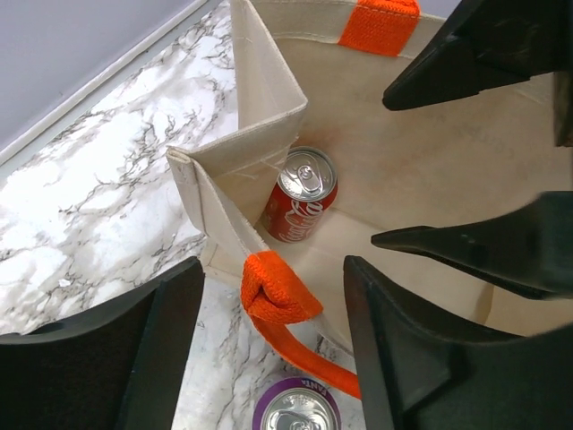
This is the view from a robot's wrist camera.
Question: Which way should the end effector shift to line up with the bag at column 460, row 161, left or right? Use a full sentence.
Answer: In this image, the bag at column 460, row 161 sits on the gripper's right.

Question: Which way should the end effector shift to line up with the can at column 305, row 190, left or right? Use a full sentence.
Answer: In this image, the can at column 305, row 190 sits on the gripper's right.

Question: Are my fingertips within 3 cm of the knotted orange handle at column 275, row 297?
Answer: yes

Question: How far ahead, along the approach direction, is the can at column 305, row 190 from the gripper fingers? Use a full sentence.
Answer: Counting only the direction the gripper points, the can at column 305, row 190 is ahead of the jaw tips by 13 cm.

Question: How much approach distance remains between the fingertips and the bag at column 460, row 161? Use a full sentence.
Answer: The remaining forward travel before the fingers are even with the bag at column 460, row 161 is 14 cm.

